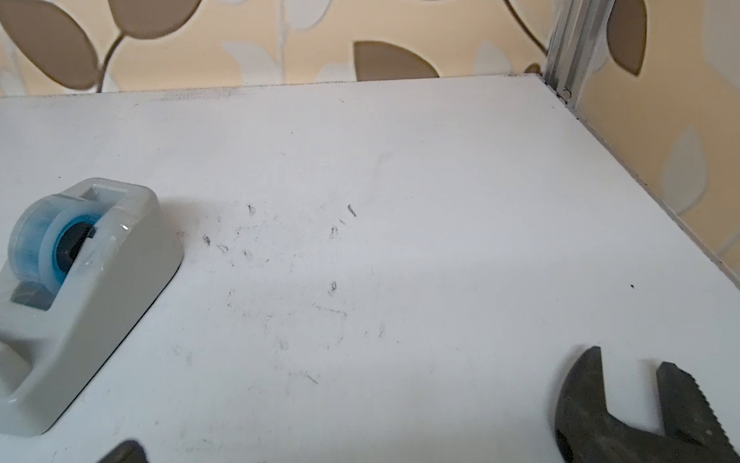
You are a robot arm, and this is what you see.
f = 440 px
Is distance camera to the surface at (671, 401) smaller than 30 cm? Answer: yep
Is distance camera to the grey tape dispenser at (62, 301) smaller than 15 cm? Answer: nope
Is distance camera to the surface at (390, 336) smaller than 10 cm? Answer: nope
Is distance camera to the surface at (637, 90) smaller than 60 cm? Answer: yep
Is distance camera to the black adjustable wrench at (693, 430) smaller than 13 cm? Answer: nope
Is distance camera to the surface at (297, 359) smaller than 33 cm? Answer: yep
